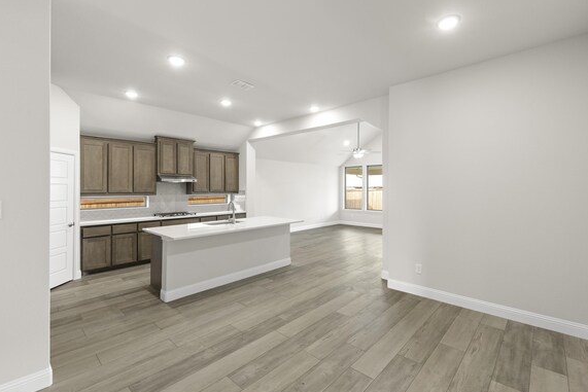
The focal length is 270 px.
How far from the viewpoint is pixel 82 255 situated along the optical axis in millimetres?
4357

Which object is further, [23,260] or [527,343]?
[527,343]

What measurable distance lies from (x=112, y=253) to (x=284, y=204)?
5.31 metres

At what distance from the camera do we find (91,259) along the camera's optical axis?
4.43 meters

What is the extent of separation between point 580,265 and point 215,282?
4.10 m

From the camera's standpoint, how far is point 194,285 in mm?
3619

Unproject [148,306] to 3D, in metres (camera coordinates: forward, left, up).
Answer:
(3.24, 1.76, -1.34)

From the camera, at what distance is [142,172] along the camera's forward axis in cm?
536

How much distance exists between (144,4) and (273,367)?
3.08m

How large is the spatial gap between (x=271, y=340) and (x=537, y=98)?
360 cm

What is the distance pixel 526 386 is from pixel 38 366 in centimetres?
348

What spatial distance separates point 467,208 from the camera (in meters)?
3.25

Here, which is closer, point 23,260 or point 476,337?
point 23,260

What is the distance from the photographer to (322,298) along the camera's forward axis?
3.51m

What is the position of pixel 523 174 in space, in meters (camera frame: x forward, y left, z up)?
(2.89, -2.42, 0.23)

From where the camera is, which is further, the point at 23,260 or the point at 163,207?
the point at 163,207

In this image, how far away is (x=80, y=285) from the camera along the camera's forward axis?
155 inches

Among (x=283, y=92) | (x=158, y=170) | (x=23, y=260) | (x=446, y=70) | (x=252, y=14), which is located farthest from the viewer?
(x=158, y=170)

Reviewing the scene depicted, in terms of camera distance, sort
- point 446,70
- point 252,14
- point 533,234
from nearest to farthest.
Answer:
1. point 252,14
2. point 533,234
3. point 446,70

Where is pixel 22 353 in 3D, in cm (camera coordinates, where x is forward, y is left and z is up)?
(179, 184, -107)

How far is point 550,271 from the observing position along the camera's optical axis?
2757 mm

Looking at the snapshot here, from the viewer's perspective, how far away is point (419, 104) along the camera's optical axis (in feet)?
11.8

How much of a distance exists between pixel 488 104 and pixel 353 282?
9.44 feet
